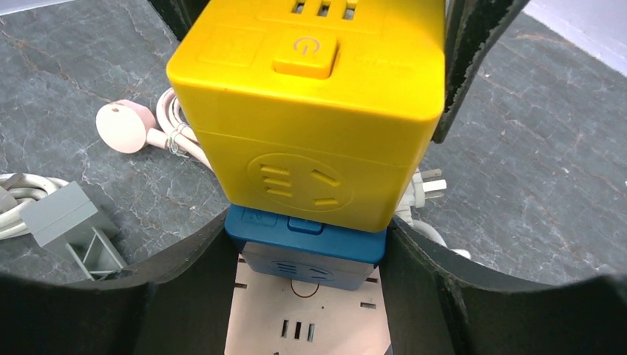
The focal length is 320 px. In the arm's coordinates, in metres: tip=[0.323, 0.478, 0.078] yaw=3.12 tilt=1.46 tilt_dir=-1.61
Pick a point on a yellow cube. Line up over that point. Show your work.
Yellow cube: pixel (305, 77)
Spot straight below the gripper: (308, 214)
Error right in the image ~ -0.012 m
Error up in the image ~ -0.015 m, ignoring height (the point only appears above the landing spot because of the viewpoint)
Image right, in the arm's axes = (cos(yaw), sin(yaw)) = (cos(3.12), sin(3.12)) = (-1.000, 0.022)
Image up, in the arm's axes = (-sin(yaw), cos(yaw)) = (-0.022, -1.000)
Move = error right * image right + error up * image up = -0.012 * (-1.000, 0.022) + (-0.015) * (-0.022, -1.000) = (0.012, 0.015) m
Goal = tip + move = (0.323, 0.478) + (0.012, 0.015) = (0.335, 0.493) m
Distance to move = sqrt(0.012**2 + 0.015**2) = 0.019 m
Already lined up (within 0.02 m)? 0.019 < 0.02, so yes
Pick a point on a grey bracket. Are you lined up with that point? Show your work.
Grey bracket: pixel (70, 228)
Spot straight below the gripper: (308, 214)
Error right in the image ~ -0.129 m
Error up in the image ~ 0.005 m, ignoring height (the point only appears below the landing spot because of the viewpoint)
Image right, in the arm's axes = (cos(yaw), sin(yaw)) = (cos(3.12), sin(3.12)) = (-1.000, 0.022)
Image up, in the arm's axes = (-sin(yaw), cos(yaw)) = (-0.022, -1.000)
Move = error right * image right + error up * image up = -0.129 * (-1.000, 0.022) + 0.005 * (-0.022, -1.000) = (0.129, -0.008) m
Goal = tip + move = (0.323, 0.478) + (0.129, -0.008) = (0.452, 0.470) m
Distance to move = sqrt(0.129**2 + (-0.008)**2) = 0.129 m
Lined up (within 0.02 m)? 0.129 >= 0.02, so no
